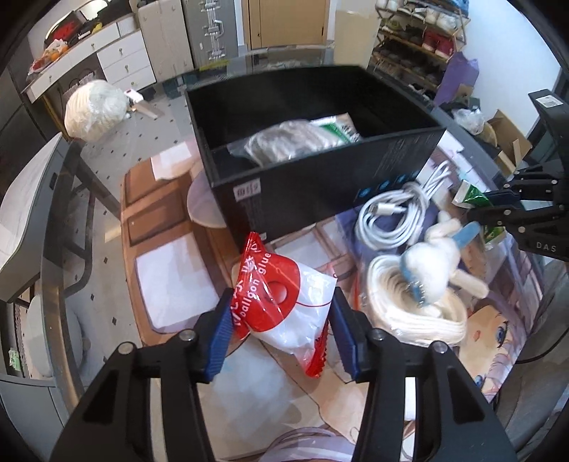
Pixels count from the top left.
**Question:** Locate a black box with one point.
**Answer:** (x=319, y=184)

